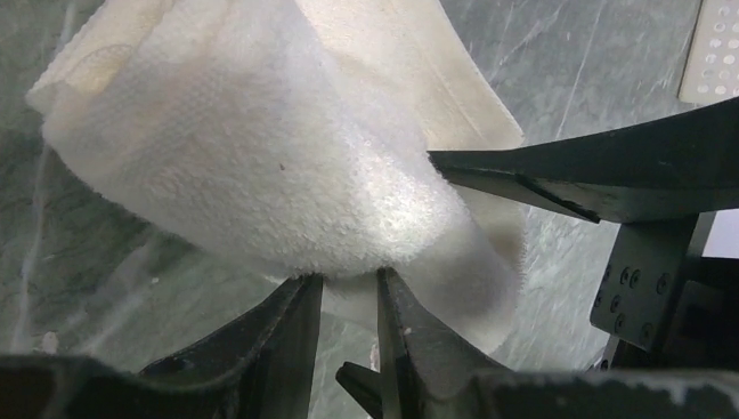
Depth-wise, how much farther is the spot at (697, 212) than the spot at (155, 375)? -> 0.056m
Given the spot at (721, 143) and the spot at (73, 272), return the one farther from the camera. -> The spot at (73, 272)
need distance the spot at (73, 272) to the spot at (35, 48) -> 0.059m
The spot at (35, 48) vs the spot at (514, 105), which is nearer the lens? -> The spot at (35, 48)
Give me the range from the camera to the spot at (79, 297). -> 0.138m
